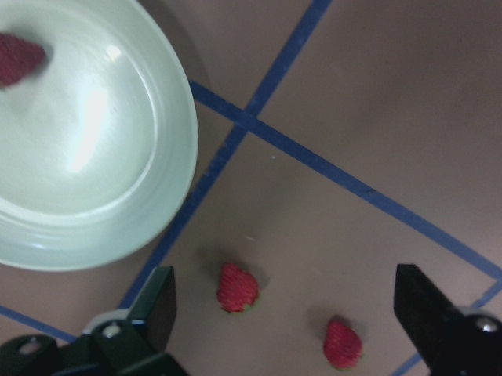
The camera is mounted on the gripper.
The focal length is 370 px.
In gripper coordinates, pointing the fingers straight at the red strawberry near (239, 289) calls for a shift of 2.7cm to the left and 6.2cm down.
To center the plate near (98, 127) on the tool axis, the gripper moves 11.4cm to the left and 6.0cm up.
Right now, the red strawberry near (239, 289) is 12.7cm from the gripper tips.
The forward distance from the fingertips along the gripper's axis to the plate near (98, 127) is 8.4cm.
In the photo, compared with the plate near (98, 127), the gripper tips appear lower.
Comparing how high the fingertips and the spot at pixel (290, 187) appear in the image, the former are lower.
